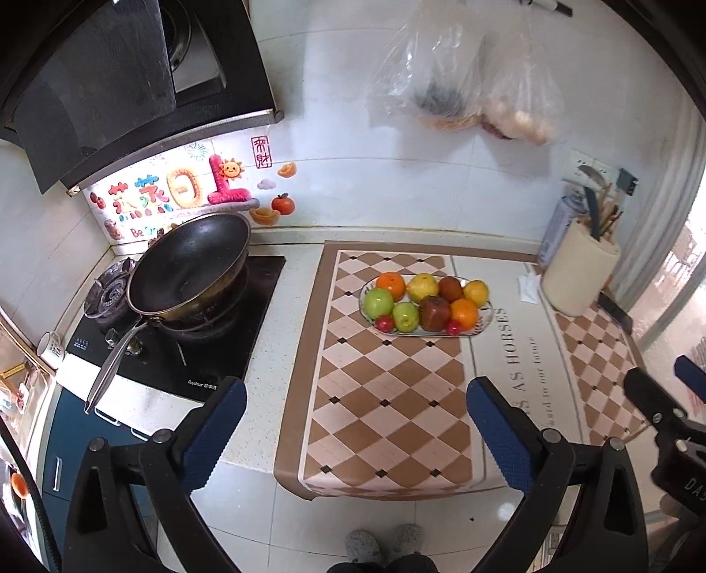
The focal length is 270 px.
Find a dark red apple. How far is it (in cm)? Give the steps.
Pixel: (435, 312)
Edges: (434, 296), (435, 332)
Span in pixels = √((435 - 434)² + (332 - 296)²) = 36 px
True span ≈ 6.6 cm
Distance = focal length × true span / span in pixels = 270 × 6.6 / 36 = 49.5 cm
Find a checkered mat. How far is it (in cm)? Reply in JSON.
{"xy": [379, 397], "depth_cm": 44.1}
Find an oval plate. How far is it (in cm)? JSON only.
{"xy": [484, 318], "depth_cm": 51.7}
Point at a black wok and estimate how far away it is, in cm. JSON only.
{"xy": [189, 266], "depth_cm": 57.6}
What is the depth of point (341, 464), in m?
0.36
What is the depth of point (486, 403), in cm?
9.3
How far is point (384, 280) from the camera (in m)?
0.55
